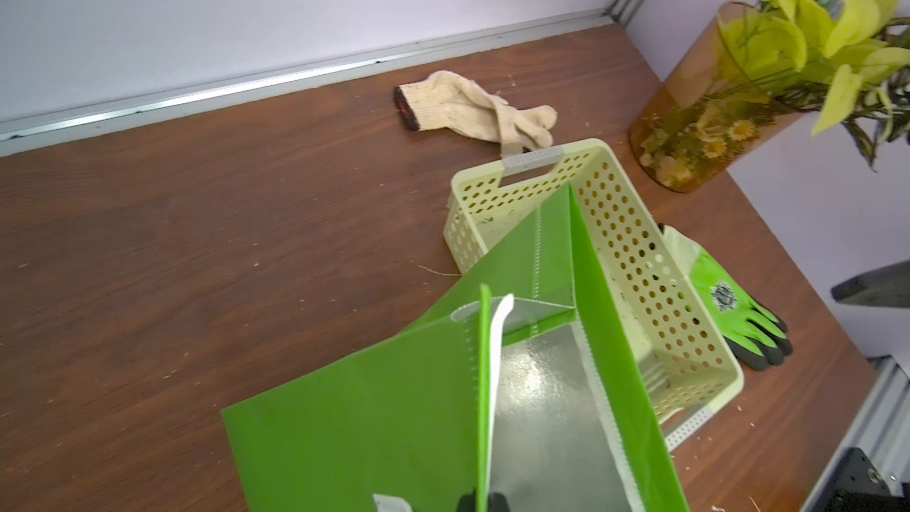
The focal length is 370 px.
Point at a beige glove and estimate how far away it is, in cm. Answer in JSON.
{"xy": [444, 102], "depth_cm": 47.4}
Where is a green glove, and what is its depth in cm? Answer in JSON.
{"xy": [751, 328], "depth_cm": 50.0}
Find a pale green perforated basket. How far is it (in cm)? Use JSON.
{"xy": [688, 365], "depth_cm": 42.8}
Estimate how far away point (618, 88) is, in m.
0.62
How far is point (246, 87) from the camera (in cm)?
41.0
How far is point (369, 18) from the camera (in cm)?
44.2
